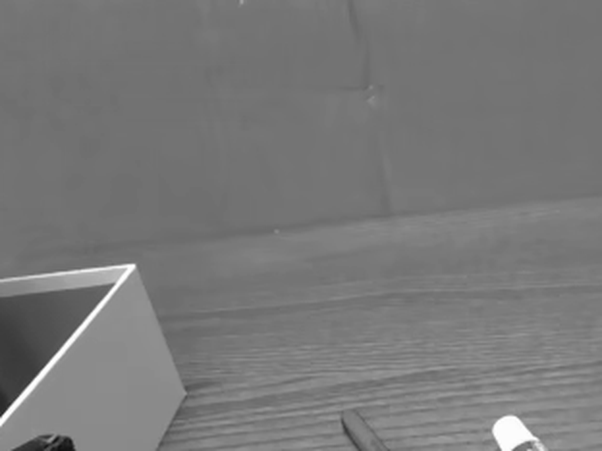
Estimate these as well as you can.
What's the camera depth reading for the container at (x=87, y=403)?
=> 33.0 cm
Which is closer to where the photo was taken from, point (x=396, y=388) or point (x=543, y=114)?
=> Point (x=396, y=388)
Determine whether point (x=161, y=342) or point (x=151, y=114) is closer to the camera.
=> Point (x=161, y=342)
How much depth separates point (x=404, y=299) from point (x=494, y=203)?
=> 11.8 cm
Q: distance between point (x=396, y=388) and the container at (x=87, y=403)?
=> 18.1 cm
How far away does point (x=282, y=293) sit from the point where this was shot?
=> 54.1 cm
